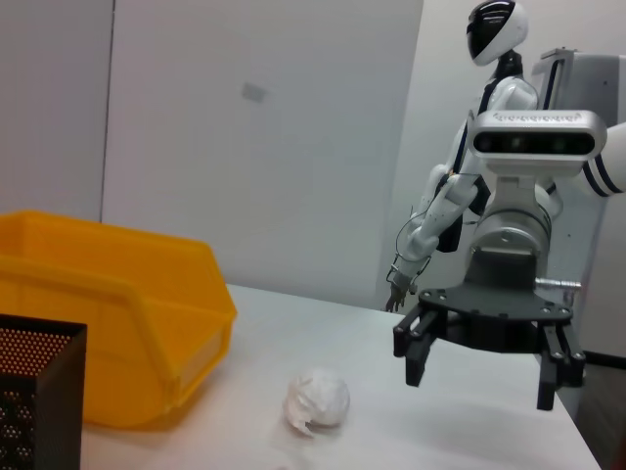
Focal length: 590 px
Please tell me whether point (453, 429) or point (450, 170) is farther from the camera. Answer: point (450, 170)
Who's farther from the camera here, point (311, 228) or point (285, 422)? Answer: point (311, 228)
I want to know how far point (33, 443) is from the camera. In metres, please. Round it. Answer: 0.29
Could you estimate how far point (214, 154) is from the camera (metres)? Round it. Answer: 0.83
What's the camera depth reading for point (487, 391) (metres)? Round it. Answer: 0.60
